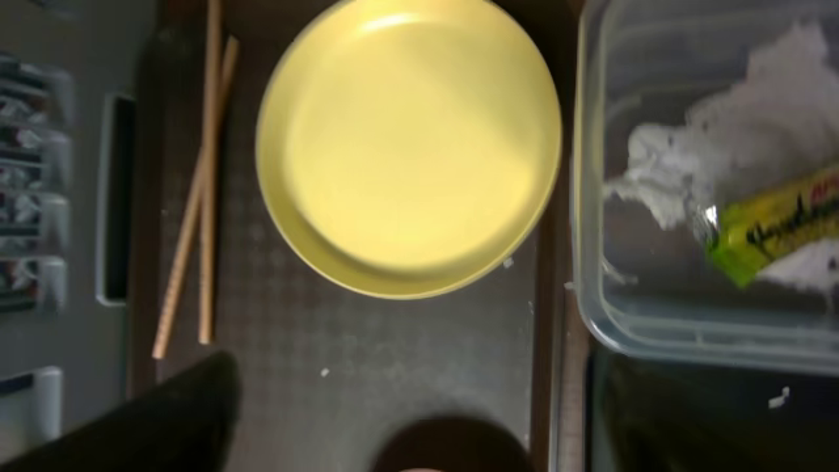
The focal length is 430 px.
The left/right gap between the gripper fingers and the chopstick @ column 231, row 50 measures 13.1 centimeters to the left.
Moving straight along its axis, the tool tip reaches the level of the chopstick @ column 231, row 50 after 25.0 centimeters.
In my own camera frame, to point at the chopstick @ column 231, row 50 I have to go up.
